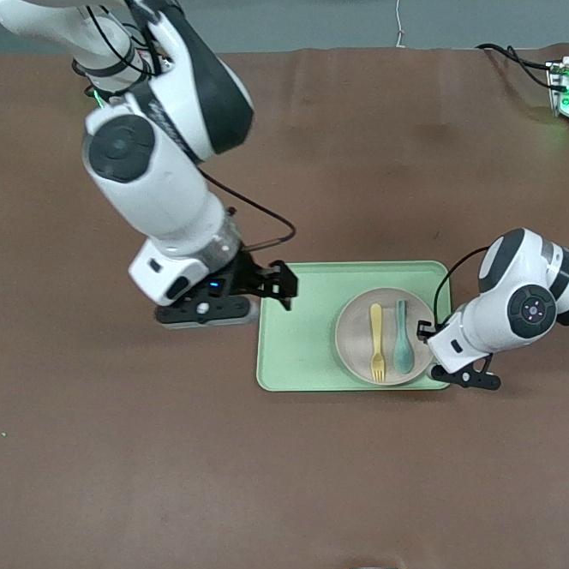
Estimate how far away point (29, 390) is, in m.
1.10
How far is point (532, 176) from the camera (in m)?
1.25
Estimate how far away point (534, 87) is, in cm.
134.1
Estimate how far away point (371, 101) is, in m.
1.32
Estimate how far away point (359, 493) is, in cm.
101.9
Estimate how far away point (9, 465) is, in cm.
104.6
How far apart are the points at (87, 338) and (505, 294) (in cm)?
84.7
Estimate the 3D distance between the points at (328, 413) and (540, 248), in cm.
51.6
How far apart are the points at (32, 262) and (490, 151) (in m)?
1.03
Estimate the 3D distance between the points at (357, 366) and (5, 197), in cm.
88.4
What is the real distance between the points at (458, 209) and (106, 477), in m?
0.88
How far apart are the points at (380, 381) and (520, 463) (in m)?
0.30
